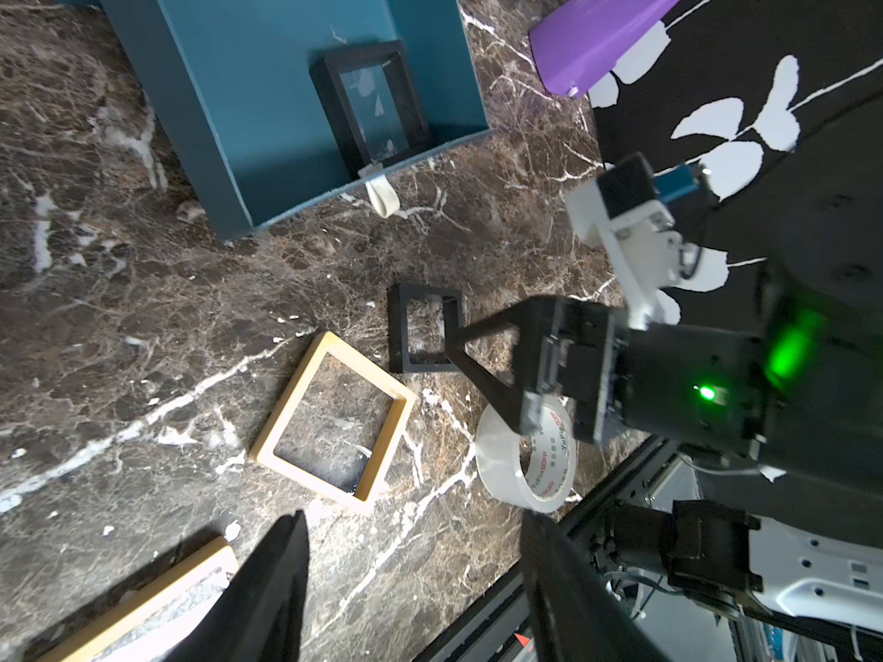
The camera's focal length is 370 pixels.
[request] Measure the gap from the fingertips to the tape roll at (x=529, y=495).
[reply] 0.263 metres
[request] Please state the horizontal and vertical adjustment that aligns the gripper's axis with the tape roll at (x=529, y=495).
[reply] right: 0.093 metres, down: 0.184 metres
